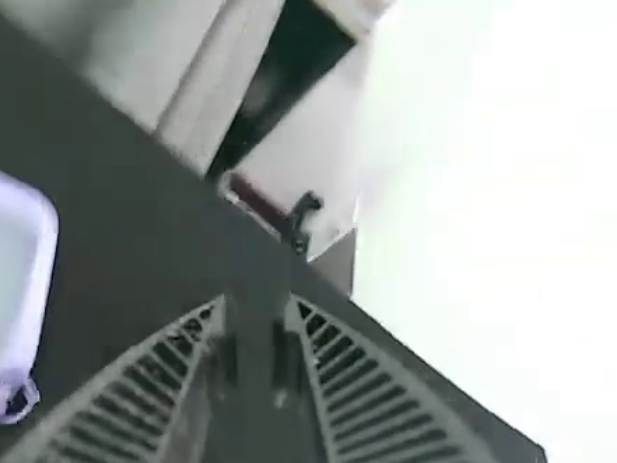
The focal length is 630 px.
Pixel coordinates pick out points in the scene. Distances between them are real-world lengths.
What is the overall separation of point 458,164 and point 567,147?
0.966 ft

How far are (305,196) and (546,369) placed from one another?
1.234 metres

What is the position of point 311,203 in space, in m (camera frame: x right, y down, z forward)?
(0.009, -0.087, 1.952)

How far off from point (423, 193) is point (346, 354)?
129.4cm

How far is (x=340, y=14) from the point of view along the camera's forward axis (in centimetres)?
147.3

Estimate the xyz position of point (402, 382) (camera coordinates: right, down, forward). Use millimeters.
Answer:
(15, 24, 101)

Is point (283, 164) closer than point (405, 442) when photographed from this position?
No

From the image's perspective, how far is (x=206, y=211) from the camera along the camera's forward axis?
533 mm

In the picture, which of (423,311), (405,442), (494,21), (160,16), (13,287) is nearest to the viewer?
(405,442)

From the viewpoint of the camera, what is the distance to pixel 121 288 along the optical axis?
418mm

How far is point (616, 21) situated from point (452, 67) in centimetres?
52.2

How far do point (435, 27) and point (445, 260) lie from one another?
856 millimetres

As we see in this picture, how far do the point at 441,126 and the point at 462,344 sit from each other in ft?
2.365

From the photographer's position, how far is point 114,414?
93 millimetres

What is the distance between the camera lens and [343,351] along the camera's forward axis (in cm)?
11.1

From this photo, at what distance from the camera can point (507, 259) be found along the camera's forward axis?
3.284 feet

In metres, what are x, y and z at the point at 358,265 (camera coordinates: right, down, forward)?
(0.110, 0.074, 1.394)

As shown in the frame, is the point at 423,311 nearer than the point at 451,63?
Yes

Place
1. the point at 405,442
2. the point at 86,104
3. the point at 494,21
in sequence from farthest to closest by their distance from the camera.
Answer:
the point at 494,21, the point at 86,104, the point at 405,442

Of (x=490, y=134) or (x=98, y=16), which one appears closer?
(x=98, y=16)

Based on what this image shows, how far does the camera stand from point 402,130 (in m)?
1.726

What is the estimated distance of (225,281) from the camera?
1.639 ft

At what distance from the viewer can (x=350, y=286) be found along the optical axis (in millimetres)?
1352
